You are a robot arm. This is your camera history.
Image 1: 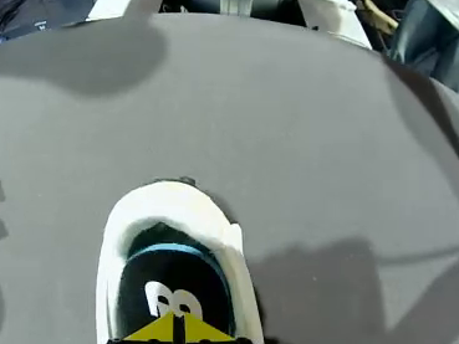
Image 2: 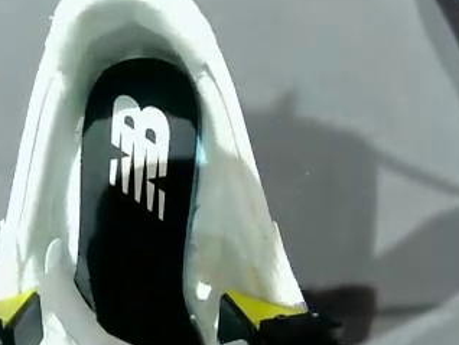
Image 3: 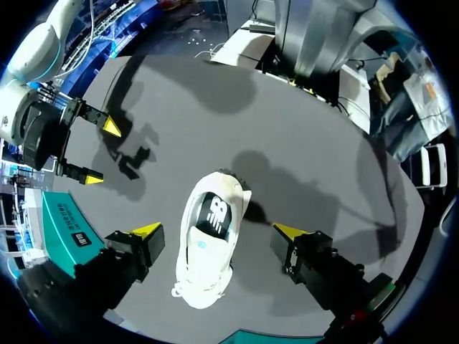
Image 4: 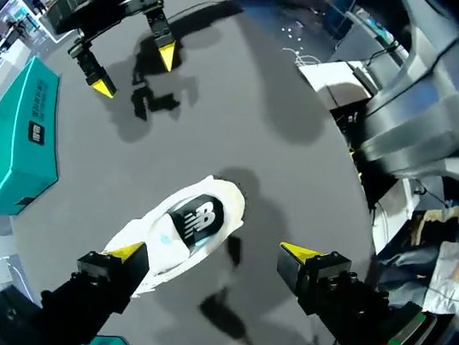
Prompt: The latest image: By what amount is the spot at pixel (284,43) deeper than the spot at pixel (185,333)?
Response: 107.2 centimetres

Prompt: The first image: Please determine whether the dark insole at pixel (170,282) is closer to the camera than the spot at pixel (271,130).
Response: Yes

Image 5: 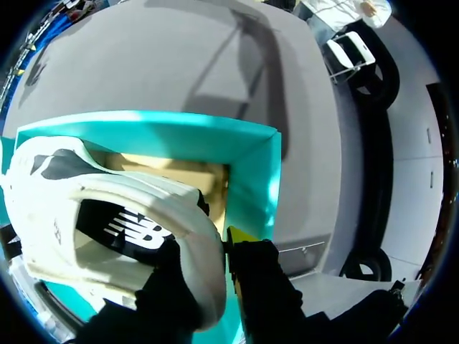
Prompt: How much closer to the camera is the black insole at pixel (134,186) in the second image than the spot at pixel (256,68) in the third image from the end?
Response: 40.9 centimetres

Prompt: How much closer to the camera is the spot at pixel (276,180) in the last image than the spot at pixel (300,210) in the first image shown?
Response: 11.6 centimetres

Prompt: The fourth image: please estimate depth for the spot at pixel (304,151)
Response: 31.5 centimetres

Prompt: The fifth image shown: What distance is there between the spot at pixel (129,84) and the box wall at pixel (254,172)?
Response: 27.8 centimetres

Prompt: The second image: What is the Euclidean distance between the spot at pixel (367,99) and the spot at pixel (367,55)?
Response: 3.9 centimetres

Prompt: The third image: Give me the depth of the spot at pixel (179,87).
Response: 33.3 centimetres

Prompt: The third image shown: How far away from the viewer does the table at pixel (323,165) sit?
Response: 26.5 centimetres

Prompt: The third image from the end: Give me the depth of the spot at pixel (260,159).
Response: 28.6 centimetres

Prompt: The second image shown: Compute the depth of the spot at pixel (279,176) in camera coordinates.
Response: 20.7 centimetres

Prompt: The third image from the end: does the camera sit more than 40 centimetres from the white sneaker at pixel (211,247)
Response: No

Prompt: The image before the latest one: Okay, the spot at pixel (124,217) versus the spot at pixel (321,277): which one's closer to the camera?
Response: The spot at pixel (321,277)

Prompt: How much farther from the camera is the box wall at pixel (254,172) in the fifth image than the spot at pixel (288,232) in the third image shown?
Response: 5.1 centimetres

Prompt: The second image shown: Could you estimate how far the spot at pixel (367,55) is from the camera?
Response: 22.9 centimetres

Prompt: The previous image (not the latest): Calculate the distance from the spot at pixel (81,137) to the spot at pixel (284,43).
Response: 173.2 centimetres

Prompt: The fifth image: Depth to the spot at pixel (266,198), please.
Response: 10.7 centimetres

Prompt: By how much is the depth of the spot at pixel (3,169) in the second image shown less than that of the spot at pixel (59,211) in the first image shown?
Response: 3.7 centimetres

